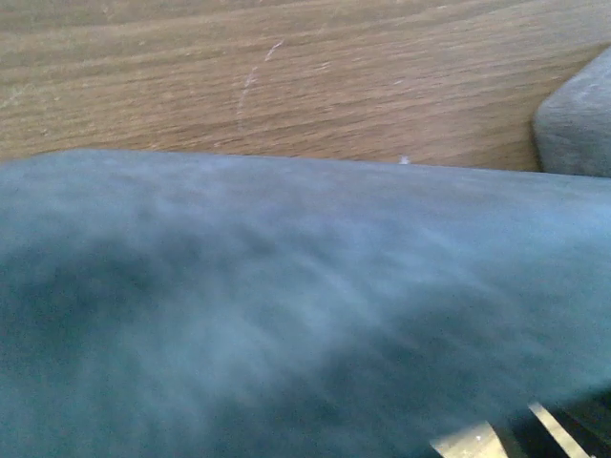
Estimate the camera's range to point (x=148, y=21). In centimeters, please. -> Approximately 8.5 centimeters.
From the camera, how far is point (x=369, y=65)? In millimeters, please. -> Approximately 110 millimeters.
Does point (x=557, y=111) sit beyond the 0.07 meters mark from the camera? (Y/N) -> Y.
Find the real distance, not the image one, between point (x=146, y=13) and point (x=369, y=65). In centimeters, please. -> Approximately 6.1 centimeters.
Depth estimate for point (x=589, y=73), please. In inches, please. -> Approximately 5.3 inches.
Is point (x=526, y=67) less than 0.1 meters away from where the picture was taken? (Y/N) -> N.
